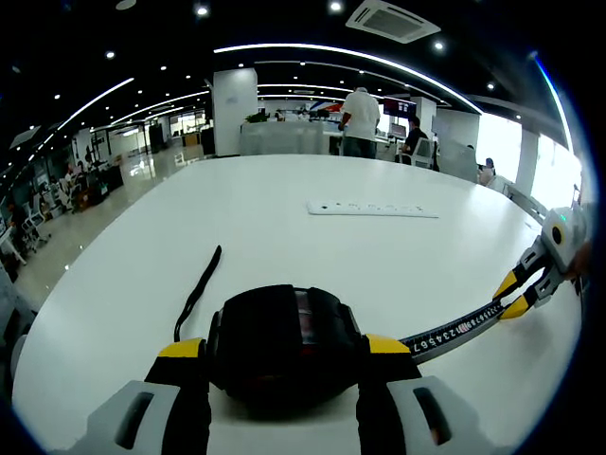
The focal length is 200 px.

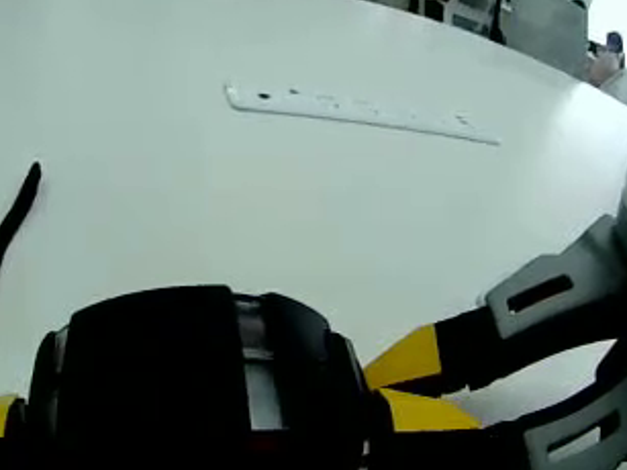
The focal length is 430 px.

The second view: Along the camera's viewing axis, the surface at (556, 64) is 53.0 in out.
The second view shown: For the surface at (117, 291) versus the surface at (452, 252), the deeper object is the surface at (452, 252).
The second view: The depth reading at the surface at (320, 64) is 18.0 in.
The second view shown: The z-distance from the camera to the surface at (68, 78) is 11.6 in.
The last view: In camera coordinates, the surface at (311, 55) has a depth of 18.6 in.
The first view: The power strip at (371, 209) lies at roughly 14.6 in from the camera.
